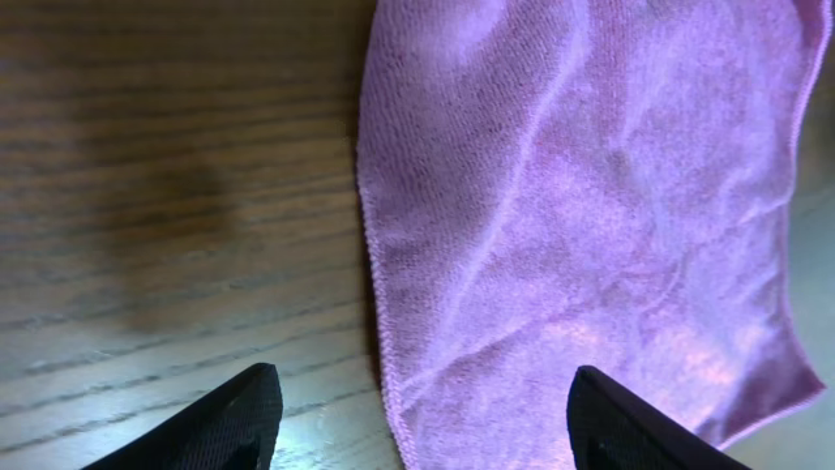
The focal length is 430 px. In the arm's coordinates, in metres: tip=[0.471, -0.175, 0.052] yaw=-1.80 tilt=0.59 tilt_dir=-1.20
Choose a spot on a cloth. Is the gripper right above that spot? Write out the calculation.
Cloth: at (581, 124)
Where the gripper would land: (333, 311)
Offset right in the image ≈ 0.110 m
Offset up in the image ≈ 0.070 m
Image right, in the arm's axes = (cos(yaw), sin(yaw)) = (cos(-1.80), sin(-1.80)) = (-0.227, -0.974)
Image up, in the arm's axes = (-sin(yaw), cos(yaw)) = (0.974, -0.227)
Move = offset right × image right + offset up × image up = 0.110 × (-0.227, -0.974) + 0.070 × (0.974, -0.227) = (0.043, -0.123) m
Target = tip + move = (0.471, -0.175) + (0.043, -0.123) = (0.514, -0.298) m
Length of the move = √(0.043² + (-0.123)²) = 0.130 m
Lined up (within 0.02 m)? 0.130 ≥ 0.02, so no
